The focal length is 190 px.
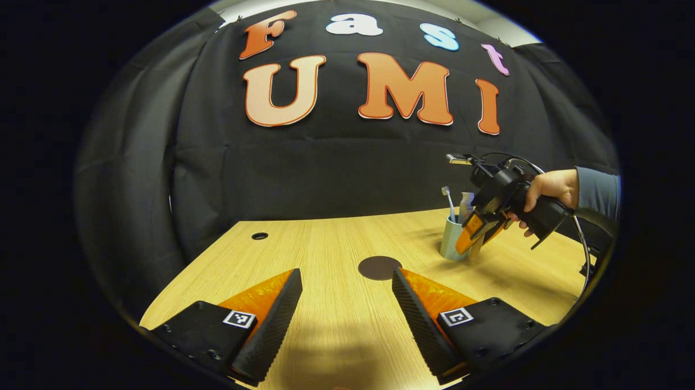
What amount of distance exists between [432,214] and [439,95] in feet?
1.848

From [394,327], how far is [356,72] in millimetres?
796

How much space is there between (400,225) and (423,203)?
0.214 metres

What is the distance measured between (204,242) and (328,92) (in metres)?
0.787

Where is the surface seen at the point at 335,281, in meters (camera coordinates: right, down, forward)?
(-0.025, 0.202, 0.340)

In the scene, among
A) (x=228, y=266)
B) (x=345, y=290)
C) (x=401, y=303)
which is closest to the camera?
(x=401, y=303)

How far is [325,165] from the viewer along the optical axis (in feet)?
2.114

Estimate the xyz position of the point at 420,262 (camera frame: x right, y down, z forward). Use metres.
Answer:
(0.177, 0.184, 0.389)

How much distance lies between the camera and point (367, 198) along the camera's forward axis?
714mm

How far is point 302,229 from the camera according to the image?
1.994 feet

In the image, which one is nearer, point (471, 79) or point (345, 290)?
point (345, 290)

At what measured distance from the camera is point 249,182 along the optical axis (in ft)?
2.073

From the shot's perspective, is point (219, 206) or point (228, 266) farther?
point (219, 206)

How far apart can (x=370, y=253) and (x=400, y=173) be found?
38.6cm

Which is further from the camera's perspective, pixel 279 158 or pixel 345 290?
pixel 279 158

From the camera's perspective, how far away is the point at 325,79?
519 mm

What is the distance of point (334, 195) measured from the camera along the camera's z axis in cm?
69.3

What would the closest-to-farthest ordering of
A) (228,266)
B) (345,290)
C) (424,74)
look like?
(345,290), (228,266), (424,74)

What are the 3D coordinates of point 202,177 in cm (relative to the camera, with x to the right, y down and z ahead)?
(-54.0, -7.5, 52.4)

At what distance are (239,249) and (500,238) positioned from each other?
32.27 inches

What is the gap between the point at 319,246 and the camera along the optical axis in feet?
1.613

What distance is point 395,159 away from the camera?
0.665 meters

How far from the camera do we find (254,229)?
59.8 centimetres
